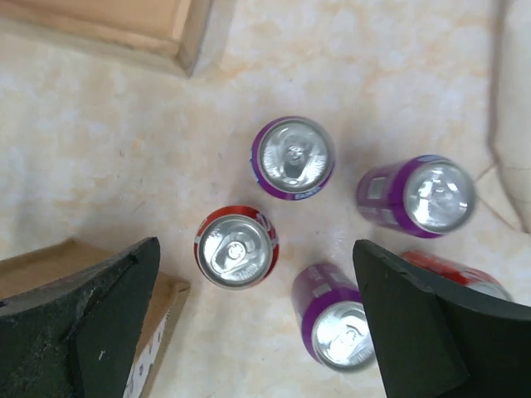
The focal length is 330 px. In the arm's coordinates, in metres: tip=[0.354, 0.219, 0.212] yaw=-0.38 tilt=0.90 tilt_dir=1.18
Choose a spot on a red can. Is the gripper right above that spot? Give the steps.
Red can: at (236, 250)
Where the gripper would land: (257, 233)
Error right in the image ≈ -0.015 m
Error up in the image ≈ -0.013 m
Image right, in the arm's axes = (cos(yaw), sin(yaw)) = (cos(-0.38), sin(-0.38)) = (0.929, -0.371)
Image up, in the arm's axes = (-sin(yaw), cos(yaw)) = (0.371, 0.929)
Move = error right × image right + error up × image up = -0.015 × (0.929, -0.371) + (-0.013) × (0.371, 0.929) = (-0.019, -0.007) m
New position = tip + move = (0.354, 0.219) + (-0.019, -0.007) = (0.335, 0.212) m
Distance to move = √((-0.019)² + (-0.007)²) = 0.02025 m
Lined up (within 0.02 m)? 0.02025 ≥ 0.02, so no
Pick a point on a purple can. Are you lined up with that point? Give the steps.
Purple can: at (332, 319)
Where the gripper would land: (257, 233)
Error right in the image ≈ 0.054 m
Error up in the image ≈ -0.063 m
Image right, in the arm's axes = (cos(yaw), sin(yaw)) = (cos(-0.38), sin(-0.38)) = (0.929, -0.371)
Image up, in the arm's axes = (-sin(yaw), cos(yaw)) = (0.371, 0.929)
Move = error right × image right + error up × image up = 0.054 × (0.929, -0.371) + (-0.063) × (0.371, 0.929) = (0.027, -0.079) m
New position = tip + move = (0.354, 0.219) + (0.027, -0.079) = (0.381, 0.140) m
Distance to move = √(0.027² + (-0.079)²) = 0.083 m
Lined up (within 0.02 m)? 0.083 ≥ 0.02, so no
